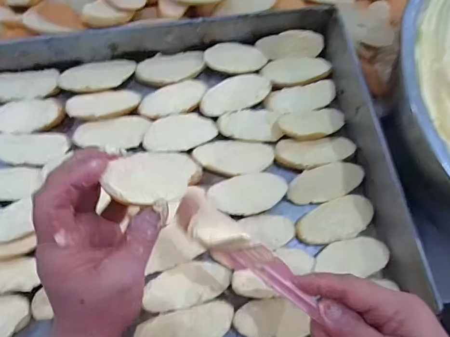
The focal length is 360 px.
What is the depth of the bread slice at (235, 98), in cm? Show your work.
Edge pixels: (199, 106), (271, 85)
Real size ~ 9.0 cm
Size in pixels = sqrt((271 - 199)**2 + (106 - 85)**2) = 75 px
Depth = focal length * real size / size in pixels = 360 * 9.0 / 75 = 43.2 cm
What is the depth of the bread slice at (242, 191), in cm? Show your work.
Edge pixels: (210, 200), (288, 185)
Real size ~ 8.7 cm
Size in pixels = sqrt((288 - 210)**2 + (200 - 185)**2) = 79 px
Depth = focal length * real size / size in pixels = 360 * 8.7 / 79 = 39.6 cm
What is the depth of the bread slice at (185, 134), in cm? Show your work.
Edge pixels: (143, 137), (217, 128)
Real size ~ 8.6 cm
Size in pixels = sqrt((217 - 143)**2 + (137 - 128)**2) = 75 px
Depth = focal length * real size / size in pixels = 360 * 8.6 / 75 = 41.3 cm
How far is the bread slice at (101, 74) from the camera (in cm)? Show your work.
Edge pixels: (57, 81), (134, 71)
Real size ~ 9.3 cm
Size in pixels = sqrt((134 - 57)**2 + (81 - 71)**2) = 78 px
Depth = focal length * real size / size in pixels = 360 * 9.3 / 78 = 42.9 cm
